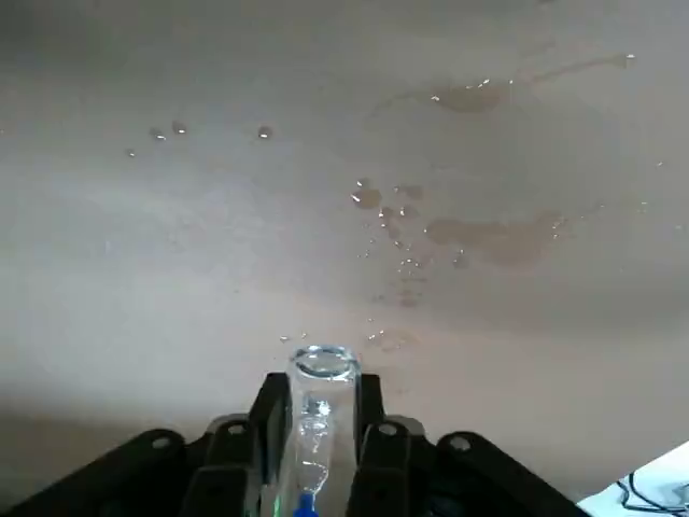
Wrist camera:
Question: At what distance from the camera does the surface at (282, 130) appear in centimetres?
Answer: 20.9 cm

Question: Checking: how far is the surface at (238, 470) from my camera right now in centimetres?
Answer: 8.7 cm

Question: In this image, which is closer: the surface at (460, 495) or the surface at (665, 276)?
Answer: the surface at (460, 495)

Question: What is the true 3D distance from the surface at (460, 495) to the surface at (94, 29) in centimetres?
Answer: 22.4 cm

Question: Which lies at the greater depth: the surface at (329, 333) or the surface at (663, 455)?
Answer: the surface at (663, 455)

Question: Can you estimate how far the surface at (329, 333) is from the surface at (282, 130) in centimetres?
Answer: 16.6 cm

Question: What's the camera depth reading for the surface at (94, 29) in centimetres?
Answer: 18.1 cm

